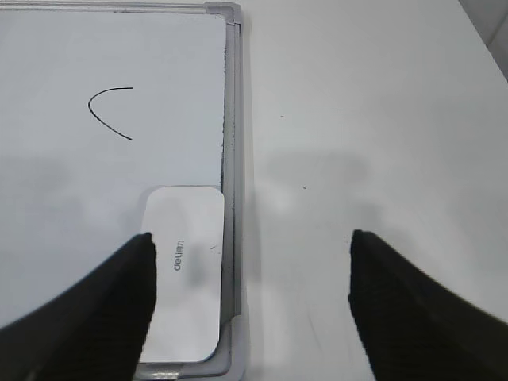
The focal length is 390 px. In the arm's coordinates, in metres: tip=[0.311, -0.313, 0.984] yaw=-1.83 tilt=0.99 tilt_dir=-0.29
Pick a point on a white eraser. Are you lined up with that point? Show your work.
White eraser: at (186, 266)
Spot straight below the gripper: (234, 354)
Error right in the image ~ -0.037 m
Error up in the image ~ 0.059 m
Image right, in the arm's axes = (cos(yaw), sin(yaw)) = (cos(-1.83), sin(-1.83)) = (-0.256, -0.967)
Image up, in the arm's axes = (-sin(yaw), cos(yaw)) = (0.967, -0.256)
Move = error right * image right + error up * image up = -0.037 * (-0.256, -0.967) + 0.059 * (0.967, -0.256) = (0.067, 0.021) m
New position = tip + move = (0.311, -0.313) + (0.067, 0.021) = (0.378, -0.292) m
Distance to move = sqrt(0.067**2 + 0.021**2) = 0.070 m
Lined up (within 0.02 m)? 0.070 >= 0.02, so no
